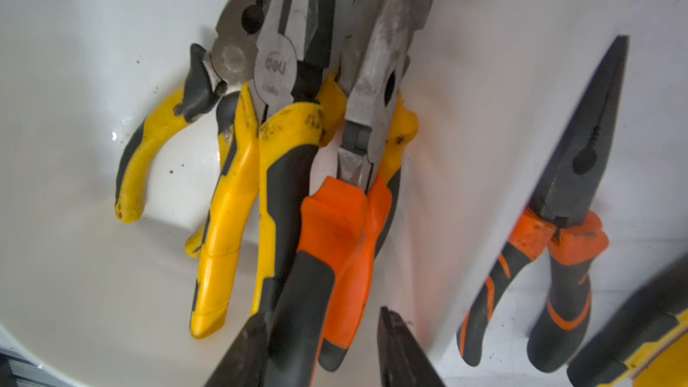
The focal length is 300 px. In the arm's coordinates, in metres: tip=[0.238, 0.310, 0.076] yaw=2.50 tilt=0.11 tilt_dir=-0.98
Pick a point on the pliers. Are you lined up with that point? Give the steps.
Pliers: at (558, 224)
Going straight down, the gripper lands at: (325, 329)
Error right in the picture: about 0.096 m
Error up in the picture: about 0.010 m
Picture right, in the arm's axes = (cos(yaw), sin(yaw)) = (cos(2.50), sin(2.50)) = (-0.801, 0.598)
Picture up, in the arm's axes = (-sin(yaw), cos(yaw)) = (-0.598, -0.801)
Move = error right * picture right + error up * picture up = 0.096 * (-0.801, 0.598) + 0.010 * (-0.598, -0.801) = (-0.083, 0.049) m
Target = tip + move = (0.238, 0.310) + (-0.083, 0.049) = (0.155, 0.359) m
Length of the move = sqrt((-0.083)^2 + 0.049^2) = 0.096 m
Lined up (within 0.02 m)? 0.096 >= 0.02, so no
